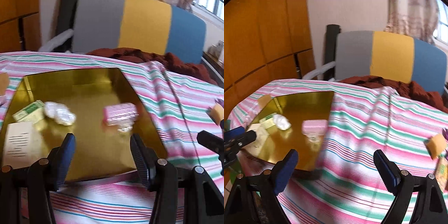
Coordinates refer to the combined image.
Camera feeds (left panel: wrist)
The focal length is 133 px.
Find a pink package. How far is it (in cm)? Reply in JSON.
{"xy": [120, 114], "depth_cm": 25.9}
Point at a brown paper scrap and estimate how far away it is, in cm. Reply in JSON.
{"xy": [0, 83], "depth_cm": 30.9}
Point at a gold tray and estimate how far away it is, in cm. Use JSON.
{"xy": [97, 83], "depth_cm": 37.6}
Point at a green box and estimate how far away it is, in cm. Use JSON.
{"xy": [30, 112], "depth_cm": 24.2}
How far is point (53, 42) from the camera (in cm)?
70.6
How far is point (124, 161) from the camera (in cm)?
21.6
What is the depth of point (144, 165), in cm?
7.4
